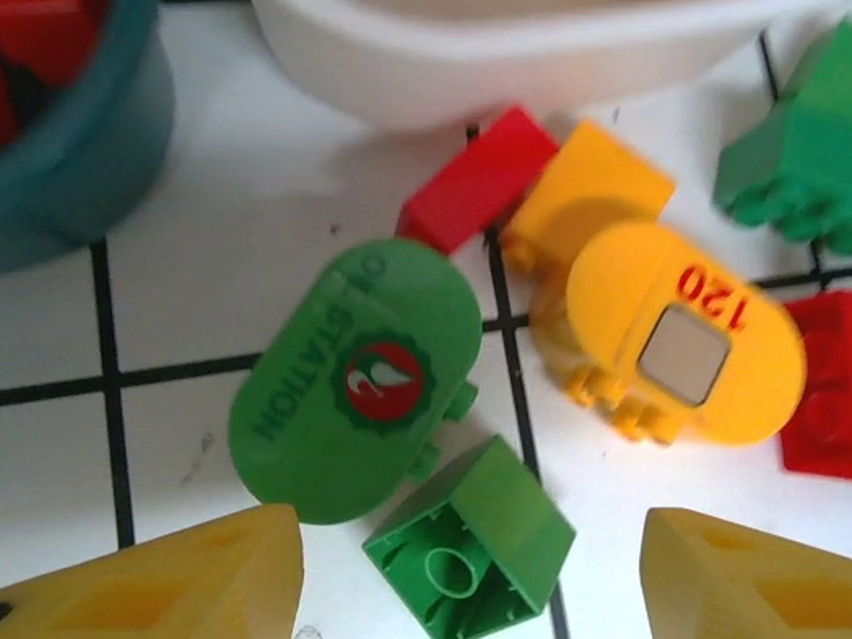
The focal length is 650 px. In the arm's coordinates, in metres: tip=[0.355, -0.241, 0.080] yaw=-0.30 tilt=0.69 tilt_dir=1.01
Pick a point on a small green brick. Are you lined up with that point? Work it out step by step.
Small green brick: at (469, 542)
Where the gripper would land if lowered straight down: (423, 503)
Offset right in the image ≈ 0.010 m
Offset up in the image ≈ -0.008 m
Image right, in the arm's axes = (cos(yaw), sin(yaw)) = (cos(-0.30), sin(-0.30)) = (0.955, -0.296)
Image up, in the arm's axes = (-sin(yaw), cos(yaw)) = (0.296, 0.955)
Move = offset right × image right + offset up × image up = 0.010 × (0.955, -0.296) + (-0.008) × (0.296, 0.955) = (0.007, -0.011) m
Target = tip + move = (0.355, -0.241) + (0.007, -0.011) = (0.362, -0.252) m
Length of the move = √(0.007² + (-0.011)²) = 0.013 m
Lined up (within 0.02 m)? 0.013 < 0.02, so yes
